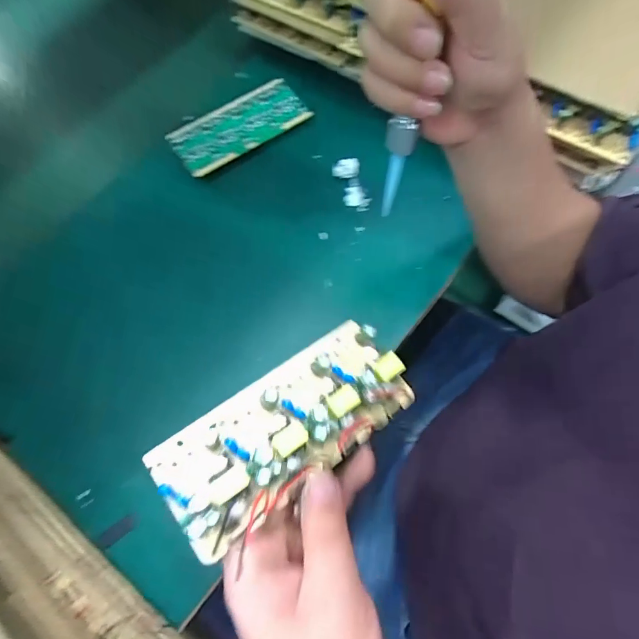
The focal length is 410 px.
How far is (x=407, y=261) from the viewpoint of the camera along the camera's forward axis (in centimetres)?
39.9

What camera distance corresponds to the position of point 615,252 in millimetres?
312

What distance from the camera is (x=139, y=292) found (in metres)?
0.398

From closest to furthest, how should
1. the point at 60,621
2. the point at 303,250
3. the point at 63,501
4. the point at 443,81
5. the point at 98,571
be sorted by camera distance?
the point at 443,81 → the point at 60,621 → the point at 98,571 → the point at 63,501 → the point at 303,250

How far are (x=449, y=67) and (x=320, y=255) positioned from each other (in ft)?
0.680

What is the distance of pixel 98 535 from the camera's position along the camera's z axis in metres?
0.313

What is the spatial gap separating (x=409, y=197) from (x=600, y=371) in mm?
234

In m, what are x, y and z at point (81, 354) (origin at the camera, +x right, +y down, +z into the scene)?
(-0.221, 0.033, 0.382)

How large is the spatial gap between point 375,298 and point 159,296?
0.688 ft

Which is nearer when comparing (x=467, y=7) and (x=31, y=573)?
(x=467, y=7)

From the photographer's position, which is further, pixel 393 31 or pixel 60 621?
pixel 60 621

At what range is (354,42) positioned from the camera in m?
0.403

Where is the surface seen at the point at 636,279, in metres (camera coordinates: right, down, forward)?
(0.213, -0.026, 0.276)

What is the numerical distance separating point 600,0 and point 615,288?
458 mm

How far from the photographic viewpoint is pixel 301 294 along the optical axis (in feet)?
1.294

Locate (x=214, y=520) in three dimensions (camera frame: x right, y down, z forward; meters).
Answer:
(-0.046, 0.088, 0.181)

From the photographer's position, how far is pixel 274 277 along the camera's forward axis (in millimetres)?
396

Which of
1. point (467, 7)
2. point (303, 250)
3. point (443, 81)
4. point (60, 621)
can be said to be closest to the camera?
point (467, 7)

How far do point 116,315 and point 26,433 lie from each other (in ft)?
0.400

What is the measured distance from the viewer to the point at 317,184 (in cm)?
42.8

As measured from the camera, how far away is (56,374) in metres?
0.371

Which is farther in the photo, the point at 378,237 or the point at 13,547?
the point at 378,237
